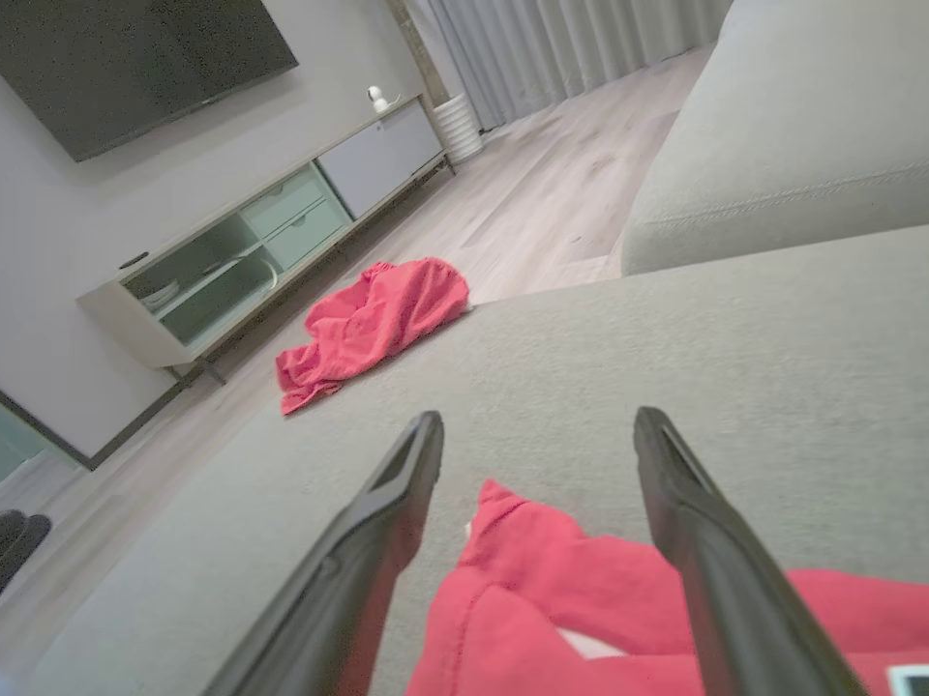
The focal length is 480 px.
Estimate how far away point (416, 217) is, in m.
2.60
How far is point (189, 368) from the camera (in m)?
2.02
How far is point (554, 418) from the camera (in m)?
0.28
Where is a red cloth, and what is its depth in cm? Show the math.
Location: (404, 298)
Edge pixels: (277, 375), (453, 267)
Apparent span = sqrt((453 - 277)^2 + (375 - 267)^2) = 206 px
True span ≈ 20.7 cm
Distance from the camera = focal length * true span / apparent span = 480 * 20.7 / 206 = 48.2 cm
